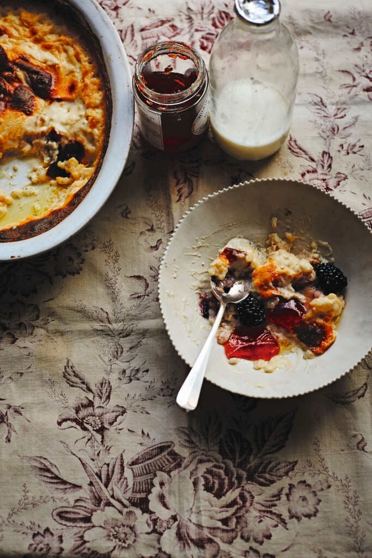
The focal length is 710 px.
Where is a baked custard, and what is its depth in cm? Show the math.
Pixel: (276, 300)
Edges: (200, 296), (343, 304)
Apparent size = sqrt((343 - 200)**2 + (304 - 296)**2) = 143 px
Actual size ~ 13.8 cm
Depth = focal length * actual size / apparent size = 710 * 13.8 / 143 = 68.5 cm
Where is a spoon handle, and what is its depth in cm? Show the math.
Pixel: (199, 369)
Edges: (184, 408), (224, 303)
Apparent size = sqrt((224 - 184)**2 + (408 - 303)**2) = 112 px
Actual size ~ 10.2 cm
Depth = focal length * actual size / apparent size = 710 * 10.2 / 112 = 64.7 cm
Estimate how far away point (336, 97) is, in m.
0.772
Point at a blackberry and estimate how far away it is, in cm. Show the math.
Pixel: (251, 311)
Edges: (244, 298), (257, 325)
Apparent size = sqrt((257 - 244)**2 + (325 - 298)**2) = 30 px
Actual size ~ 2.8 cm
Depth = focal length * actual size / apparent size = 710 * 2.8 / 30 = 66.3 cm
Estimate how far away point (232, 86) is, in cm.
72.0
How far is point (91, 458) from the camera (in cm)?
69.2
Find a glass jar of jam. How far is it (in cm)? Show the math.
Pixel: (171, 96)
Edges: (166, 41), (177, 152)
Apparent size = sqrt((177 - 166)**2 + (152 - 41)**2) = 112 px
Actual size ~ 11.2 cm
Depth = focal length * actual size / apparent size = 710 * 11.2 / 112 = 71.0 cm
